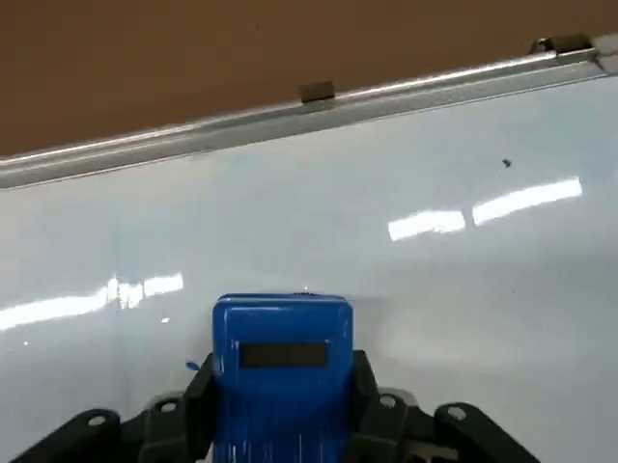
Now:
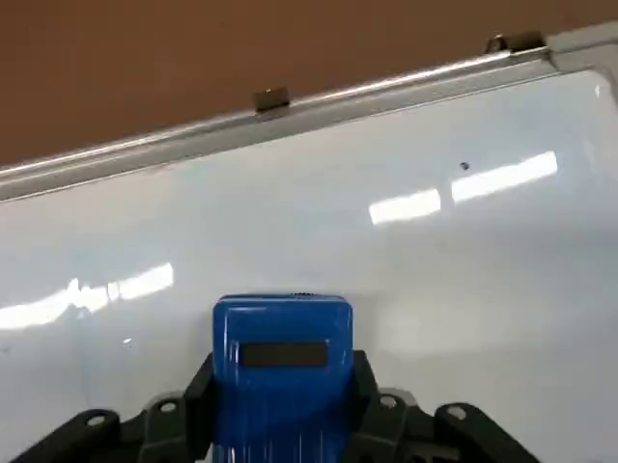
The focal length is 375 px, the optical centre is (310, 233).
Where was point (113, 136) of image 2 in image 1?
[155, 124]
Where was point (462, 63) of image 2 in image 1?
[507, 62]
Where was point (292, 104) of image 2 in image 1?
[337, 97]
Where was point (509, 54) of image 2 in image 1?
[555, 55]
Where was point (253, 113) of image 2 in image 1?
[298, 103]
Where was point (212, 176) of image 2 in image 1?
[252, 164]
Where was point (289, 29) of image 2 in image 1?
[332, 27]
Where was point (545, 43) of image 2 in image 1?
[592, 45]
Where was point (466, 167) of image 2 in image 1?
[508, 164]
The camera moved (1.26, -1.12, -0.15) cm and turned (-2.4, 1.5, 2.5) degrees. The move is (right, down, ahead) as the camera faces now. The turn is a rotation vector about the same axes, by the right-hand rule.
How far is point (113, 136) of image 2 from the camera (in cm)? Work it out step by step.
Match in image 1: (155, 124)
Lens distortion: small
Without the rotation = (155, 124) rotated by (2.4, -1.5, -2.5) degrees = (136, 113)
Parallax in x = 136 - 113 = 23 px
Pixels from centre = 136 - 310 = -174 px
Depth = (focal length * move right - pixels from centre * move ahead) / parallax = (375 * 1.26 - (-174) * (-0.15)) / 23 = (472.5 - 26.1) / 23 = 446.4 / 23 = 19.4 cm
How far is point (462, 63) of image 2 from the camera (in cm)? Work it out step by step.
Match in image 1: (507, 62)
Lens distortion: small
Without the rotation = (507, 62) rotated by (2.4, -1.5, -2.5) degrees = (491, 37)
Parallax in x = 491 - 462 = 29 px
Pixels from centre = 491 - 310 = 181 px
Depth = (focal length * move right - pixels from centre * move ahead) / parallax = (375 * 1.26 - 181 * (-0.15)) / 29 = (472.5 - (-27.15)) / 29 = 499.65 / 29 = 17.2 cm
